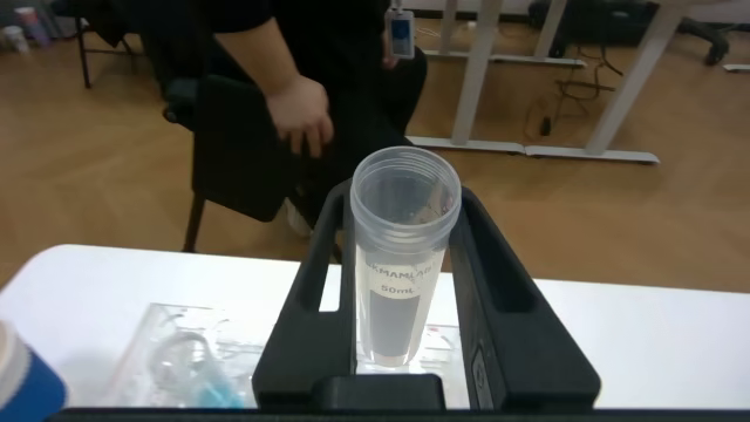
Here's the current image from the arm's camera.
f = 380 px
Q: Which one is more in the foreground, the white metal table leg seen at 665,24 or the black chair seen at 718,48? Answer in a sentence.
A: It's the white metal table leg.
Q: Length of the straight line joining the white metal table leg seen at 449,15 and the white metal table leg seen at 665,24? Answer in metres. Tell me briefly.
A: Estimated: 1.164 meters.
